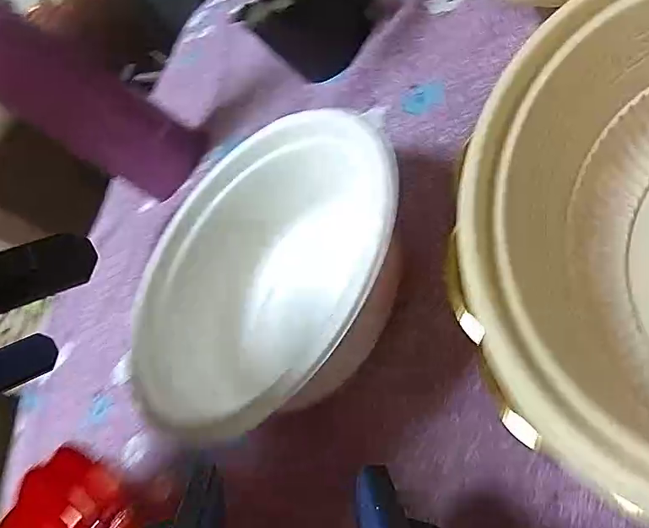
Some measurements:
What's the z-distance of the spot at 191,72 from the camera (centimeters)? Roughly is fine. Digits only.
48
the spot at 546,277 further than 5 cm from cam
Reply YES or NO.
YES
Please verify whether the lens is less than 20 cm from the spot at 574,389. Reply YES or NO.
YES
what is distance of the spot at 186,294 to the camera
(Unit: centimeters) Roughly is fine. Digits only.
23
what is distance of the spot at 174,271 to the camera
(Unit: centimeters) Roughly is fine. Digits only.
23
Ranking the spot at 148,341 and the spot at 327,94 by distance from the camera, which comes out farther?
spot at 327,94
